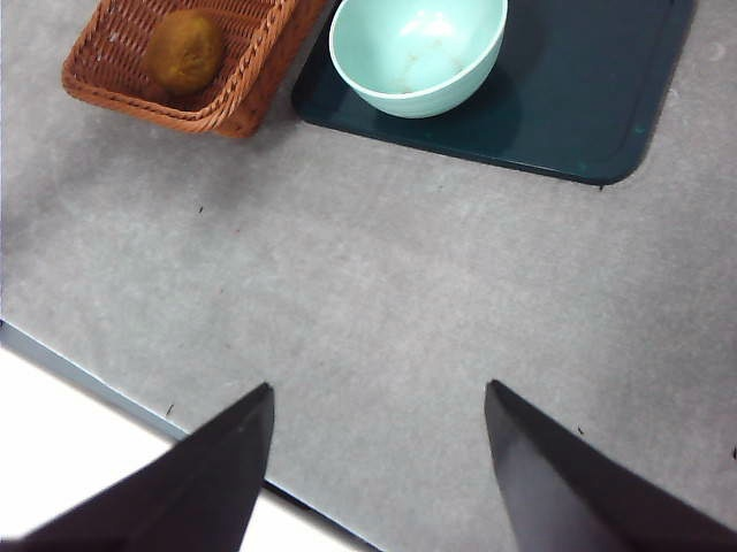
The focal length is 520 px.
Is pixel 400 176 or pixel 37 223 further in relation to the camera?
pixel 37 223

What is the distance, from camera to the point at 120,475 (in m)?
0.367

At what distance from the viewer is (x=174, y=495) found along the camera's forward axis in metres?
0.076

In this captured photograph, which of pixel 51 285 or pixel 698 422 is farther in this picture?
pixel 51 285

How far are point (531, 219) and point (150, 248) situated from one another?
29.8cm

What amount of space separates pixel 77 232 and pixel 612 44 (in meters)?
0.449

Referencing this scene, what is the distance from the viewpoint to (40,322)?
43.4 centimetres

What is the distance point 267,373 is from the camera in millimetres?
357

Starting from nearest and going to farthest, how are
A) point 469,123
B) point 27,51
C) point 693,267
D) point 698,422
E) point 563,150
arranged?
point 698,422, point 693,267, point 563,150, point 469,123, point 27,51

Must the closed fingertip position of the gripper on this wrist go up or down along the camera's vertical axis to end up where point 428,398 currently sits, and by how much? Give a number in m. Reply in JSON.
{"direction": "down", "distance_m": 0.047}

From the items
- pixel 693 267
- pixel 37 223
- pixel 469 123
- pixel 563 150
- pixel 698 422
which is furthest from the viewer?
pixel 37 223

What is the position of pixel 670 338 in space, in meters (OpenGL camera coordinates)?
(0.163, -0.036, -0.290)

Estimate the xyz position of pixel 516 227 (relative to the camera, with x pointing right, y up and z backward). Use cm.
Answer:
(9.0, 3.1, -33.8)

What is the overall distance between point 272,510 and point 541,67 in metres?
0.348

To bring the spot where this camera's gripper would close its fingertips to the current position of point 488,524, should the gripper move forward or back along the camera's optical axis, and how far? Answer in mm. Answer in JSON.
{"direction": "forward", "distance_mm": 163}

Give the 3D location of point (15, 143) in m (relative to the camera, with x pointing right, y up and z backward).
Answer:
(-0.364, 0.132, -0.522)

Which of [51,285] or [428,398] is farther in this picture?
[51,285]

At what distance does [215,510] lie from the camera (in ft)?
0.293

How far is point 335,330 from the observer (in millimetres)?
352

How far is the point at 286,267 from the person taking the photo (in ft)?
1.247

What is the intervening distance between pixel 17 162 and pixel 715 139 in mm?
593

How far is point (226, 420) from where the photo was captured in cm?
10.1

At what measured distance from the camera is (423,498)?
0.301 m

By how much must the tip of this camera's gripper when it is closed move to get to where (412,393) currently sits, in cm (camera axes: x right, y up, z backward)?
(2.1, -4.5, -19.9)

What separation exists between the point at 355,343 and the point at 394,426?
0.060 m

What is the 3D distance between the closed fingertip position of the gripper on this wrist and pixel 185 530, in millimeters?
54

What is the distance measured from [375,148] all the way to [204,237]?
0.499 feet
